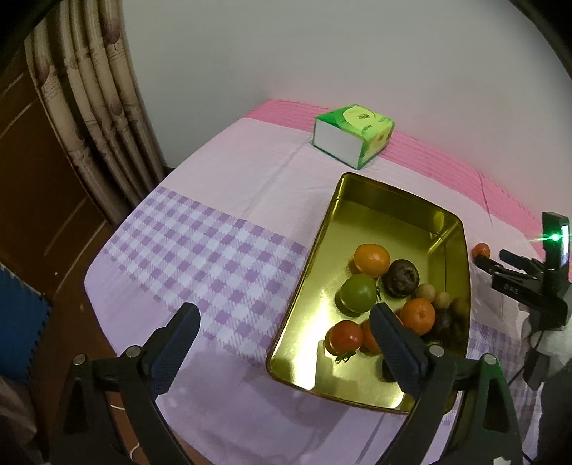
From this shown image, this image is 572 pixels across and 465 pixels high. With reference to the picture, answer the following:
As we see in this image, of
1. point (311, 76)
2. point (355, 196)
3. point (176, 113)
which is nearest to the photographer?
point (355, 196)

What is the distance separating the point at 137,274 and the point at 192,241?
8.2 centimetres

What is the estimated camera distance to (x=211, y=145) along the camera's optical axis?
0.362 m

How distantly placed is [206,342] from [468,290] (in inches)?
10.67

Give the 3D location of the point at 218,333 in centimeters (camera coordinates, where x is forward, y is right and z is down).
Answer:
(19.2, -6.3, 8.7)

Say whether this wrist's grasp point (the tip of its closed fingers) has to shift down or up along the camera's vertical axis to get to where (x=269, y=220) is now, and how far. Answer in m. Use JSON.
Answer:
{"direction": "up", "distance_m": 0.061}

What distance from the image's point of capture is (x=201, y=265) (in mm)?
231

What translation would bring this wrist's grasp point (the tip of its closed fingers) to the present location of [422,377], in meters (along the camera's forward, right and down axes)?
(-0.075, 0.049, 0.013)

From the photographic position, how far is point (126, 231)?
0.253m

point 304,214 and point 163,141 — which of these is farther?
point 163,141

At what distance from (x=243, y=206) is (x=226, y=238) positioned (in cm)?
5.2

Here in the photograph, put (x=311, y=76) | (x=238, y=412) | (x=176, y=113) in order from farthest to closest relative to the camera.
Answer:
(x=176, y=113) > (x=311, y=76) > (x=238, y=412)

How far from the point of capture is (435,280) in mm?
223

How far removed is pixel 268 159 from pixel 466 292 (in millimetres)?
330

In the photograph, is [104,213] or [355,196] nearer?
[355,196]

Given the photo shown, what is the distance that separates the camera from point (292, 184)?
0.994 feet

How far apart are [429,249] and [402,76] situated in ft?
1.211

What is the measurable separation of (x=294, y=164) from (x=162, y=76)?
0.694 m

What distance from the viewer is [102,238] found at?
854 millimetres

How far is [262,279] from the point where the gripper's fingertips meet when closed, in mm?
95

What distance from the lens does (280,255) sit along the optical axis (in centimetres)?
23.9

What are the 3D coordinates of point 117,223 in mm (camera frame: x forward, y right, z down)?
(849, -816, -90)

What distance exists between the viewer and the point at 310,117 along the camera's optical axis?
0.428 meters

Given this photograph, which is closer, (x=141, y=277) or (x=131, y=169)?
(x=141, y=277)

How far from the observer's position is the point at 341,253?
0.794 feet

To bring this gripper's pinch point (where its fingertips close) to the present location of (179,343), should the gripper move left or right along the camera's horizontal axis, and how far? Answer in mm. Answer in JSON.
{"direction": "left", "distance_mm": 45}

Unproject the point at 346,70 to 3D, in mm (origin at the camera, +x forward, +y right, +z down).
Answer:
(365, 138, -380)
